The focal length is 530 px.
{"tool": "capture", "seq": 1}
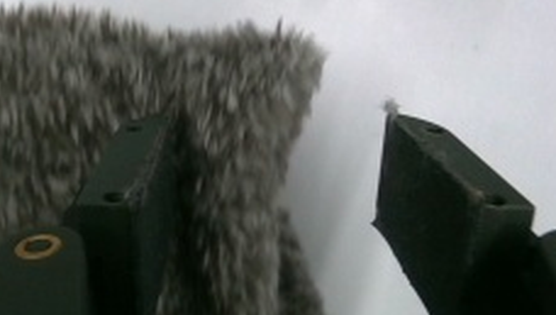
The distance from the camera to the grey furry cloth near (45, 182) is 8.5 cm.
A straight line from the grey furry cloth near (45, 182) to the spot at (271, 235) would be 3.9 cm long.
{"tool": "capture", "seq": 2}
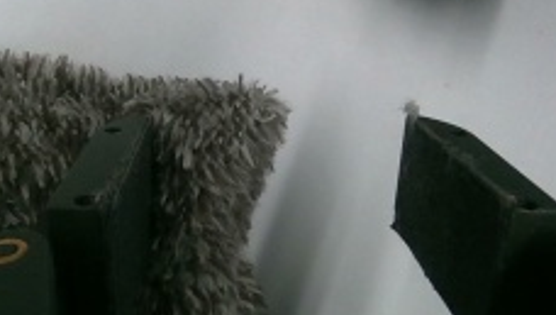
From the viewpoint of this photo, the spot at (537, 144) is 16.4 cm away.
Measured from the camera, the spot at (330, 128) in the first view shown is 15.3 cm away.
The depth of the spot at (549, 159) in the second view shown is 16.3 cm.
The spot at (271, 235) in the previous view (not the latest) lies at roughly 9.0 cm from the camera.
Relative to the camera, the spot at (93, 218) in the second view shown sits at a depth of 6.5 cm.
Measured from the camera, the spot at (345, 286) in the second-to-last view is 14.5 cm away.
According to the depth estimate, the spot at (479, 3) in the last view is 17.3 cm from the camera.
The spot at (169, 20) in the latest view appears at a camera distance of 15.3 cm.
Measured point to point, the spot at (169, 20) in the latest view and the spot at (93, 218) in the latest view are 10.1 cm apart.
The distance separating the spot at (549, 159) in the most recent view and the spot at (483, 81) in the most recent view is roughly 2.9 cm.
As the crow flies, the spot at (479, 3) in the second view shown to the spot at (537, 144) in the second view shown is 4.8 cm.
